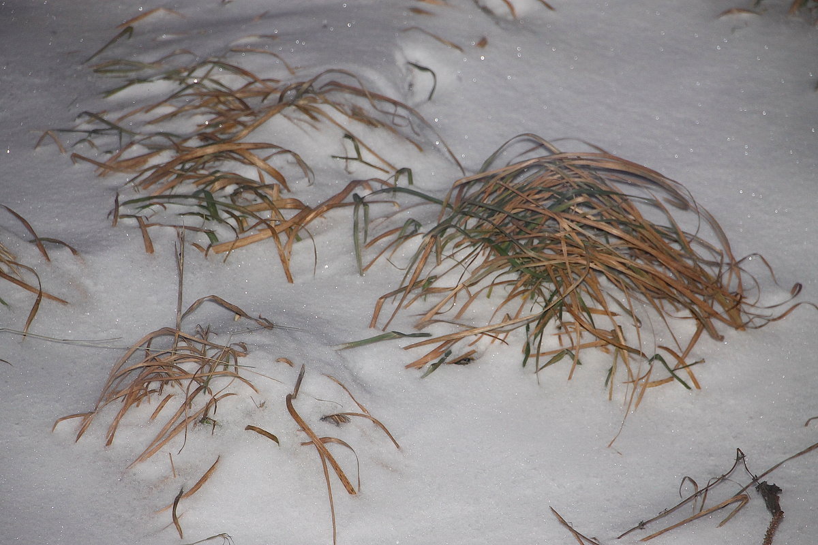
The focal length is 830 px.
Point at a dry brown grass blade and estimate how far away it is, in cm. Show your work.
Location: (294, 221)
Endpoints: (216, 252), (369, 181)
Span in the image = sqrt((369 - 216)**2 + (252 - 181)**2) = 169 px
True span ~ 17.5 cm
Depth = focal length * true span / span in the image = 830 * 17.5 / 169 = 85.9 cm
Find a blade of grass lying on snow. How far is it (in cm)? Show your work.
Location: (377, 339)
Endpoints: (332, 347), (431, 333)
Span in the image = sqrt((431 - 332)**2 + (347 - 333)**2) = 100 px
True span ~ 9.0 cm
Depth = focal length * true span / span in the image = 830 * 9.0 / 100 = 74.7 cm
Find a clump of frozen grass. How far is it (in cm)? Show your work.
Location: (574, 266)
Endpoints: (377, 240), (797, 285)
Span in the image = sqrt((797 - 377)**2 + (285 - 240)**2) = 422 px
True span ~ 41.0 cm
Depth = focal length * true span / span in the image = 830 * 41.0 / 422 = 80.6 cm
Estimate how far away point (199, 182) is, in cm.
89.6
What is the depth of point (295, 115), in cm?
96.7
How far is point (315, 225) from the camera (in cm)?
87.5
